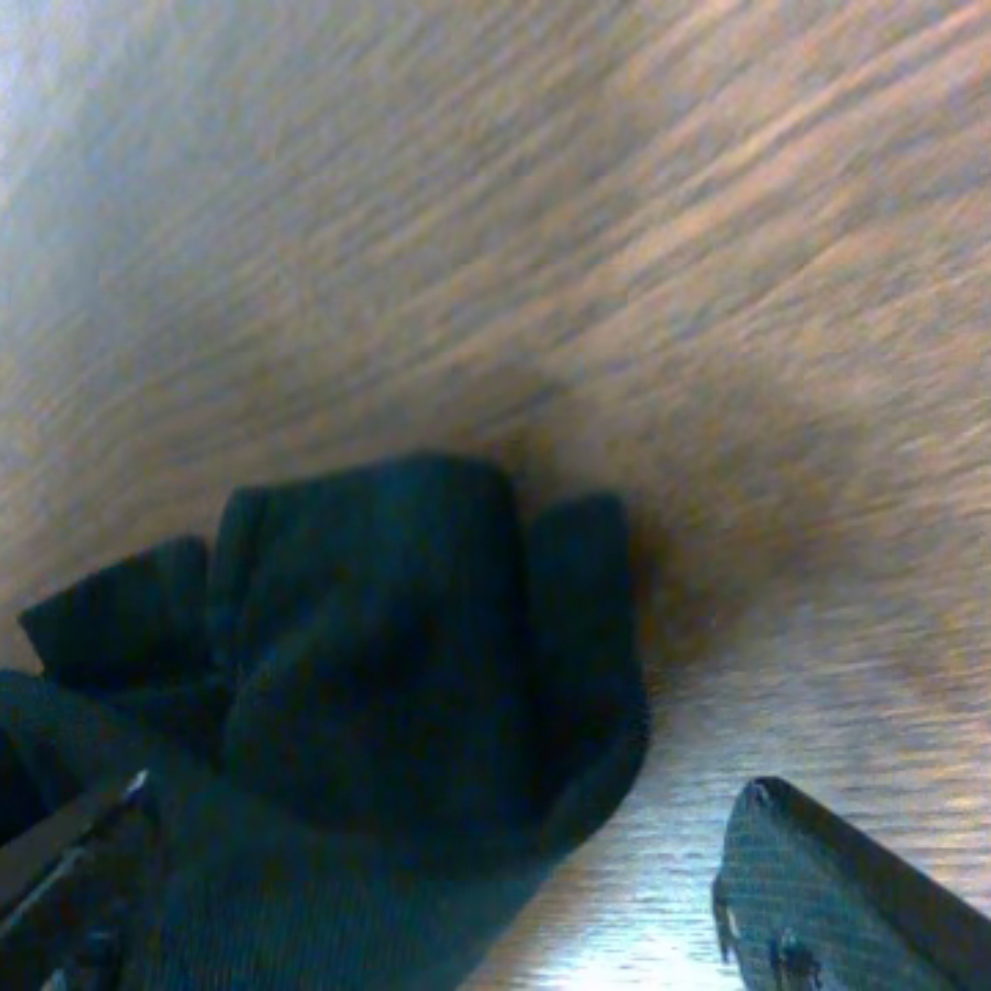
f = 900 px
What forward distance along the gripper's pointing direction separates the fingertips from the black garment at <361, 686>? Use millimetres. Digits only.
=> 38
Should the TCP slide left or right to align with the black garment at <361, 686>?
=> left
